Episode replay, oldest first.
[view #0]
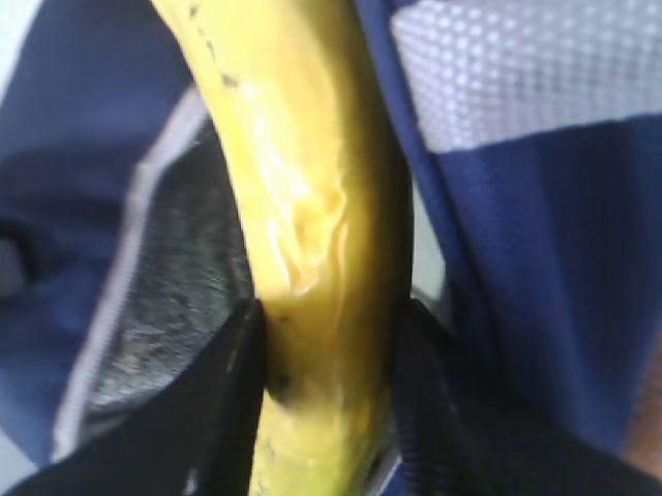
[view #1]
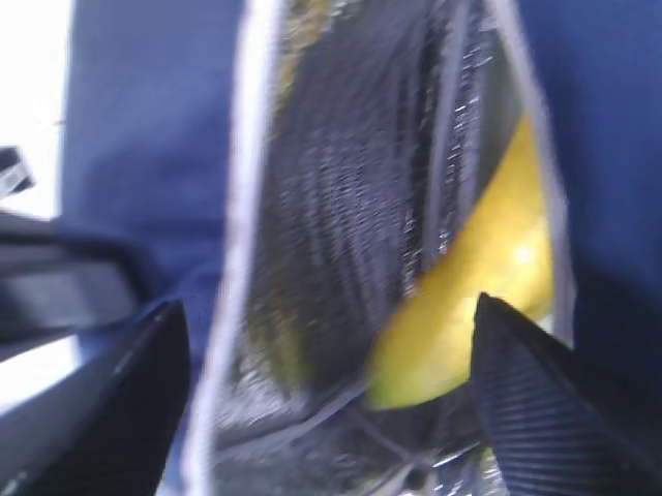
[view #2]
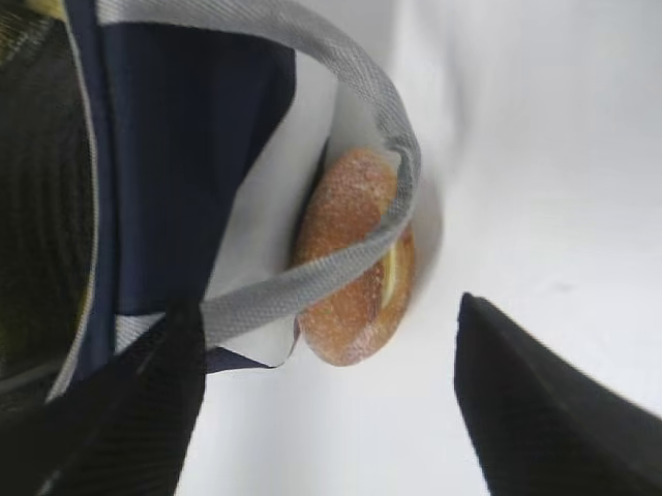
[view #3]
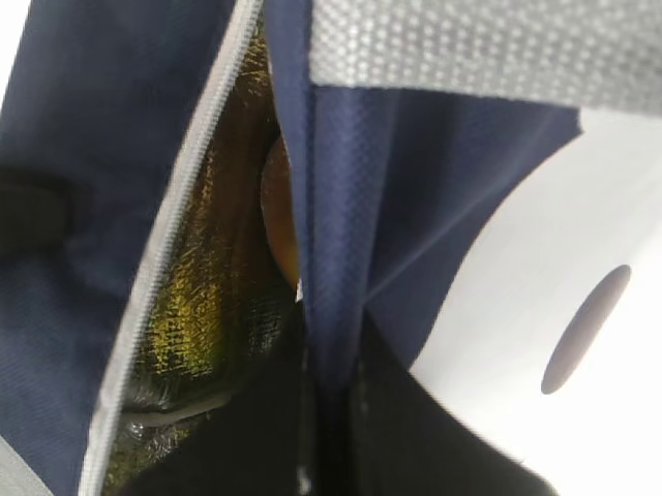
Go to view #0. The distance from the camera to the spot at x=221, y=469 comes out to 7.1 cm.
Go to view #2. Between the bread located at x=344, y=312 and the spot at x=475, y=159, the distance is 10.7 cm.
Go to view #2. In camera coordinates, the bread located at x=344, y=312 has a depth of 24.3 cm.
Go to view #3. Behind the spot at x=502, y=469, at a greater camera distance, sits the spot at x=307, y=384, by 2.3 cm.
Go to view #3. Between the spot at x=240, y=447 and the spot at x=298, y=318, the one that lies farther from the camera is the spot at x=298, y=318.
